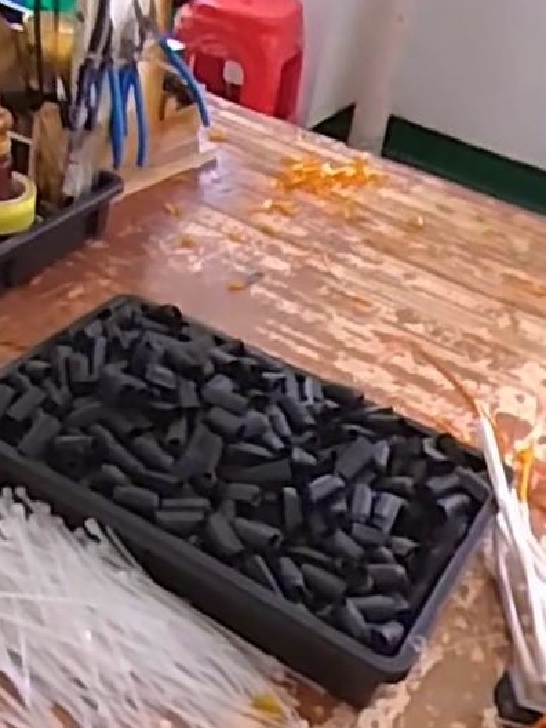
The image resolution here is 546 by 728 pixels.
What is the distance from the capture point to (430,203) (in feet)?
4.111

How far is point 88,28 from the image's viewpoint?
101.1 centimetres

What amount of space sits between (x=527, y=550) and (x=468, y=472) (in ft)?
0.226

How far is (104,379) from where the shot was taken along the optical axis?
0.690 m

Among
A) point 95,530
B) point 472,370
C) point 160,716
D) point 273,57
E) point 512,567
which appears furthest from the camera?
point 273,57

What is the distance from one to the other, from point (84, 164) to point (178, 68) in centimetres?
19.1

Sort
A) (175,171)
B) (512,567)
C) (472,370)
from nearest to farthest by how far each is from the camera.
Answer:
(512,567)
(472,370)
(175,171)

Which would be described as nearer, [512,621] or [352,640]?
[352,640]

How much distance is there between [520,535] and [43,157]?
59.6cm

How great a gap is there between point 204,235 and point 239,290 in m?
0.117

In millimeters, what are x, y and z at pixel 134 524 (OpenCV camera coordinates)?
(-90, 104, 615)

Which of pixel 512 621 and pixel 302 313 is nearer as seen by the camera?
pixel 512 621

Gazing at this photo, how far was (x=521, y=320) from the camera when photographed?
3.473 ft

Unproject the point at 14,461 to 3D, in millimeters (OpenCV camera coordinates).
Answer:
(-177, 66, 646)

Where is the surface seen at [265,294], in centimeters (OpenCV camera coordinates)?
(-0.9, -7.1, 101.0)

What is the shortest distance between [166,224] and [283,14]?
1.501 metres

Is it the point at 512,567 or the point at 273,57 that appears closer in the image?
the point at 512,567

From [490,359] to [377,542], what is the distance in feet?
1.282

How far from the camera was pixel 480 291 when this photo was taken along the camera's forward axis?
1093 mm

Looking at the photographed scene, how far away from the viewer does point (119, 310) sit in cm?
79.9

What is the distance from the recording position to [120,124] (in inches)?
42.43

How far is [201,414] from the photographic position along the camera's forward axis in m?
0.693

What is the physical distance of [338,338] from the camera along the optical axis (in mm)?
966
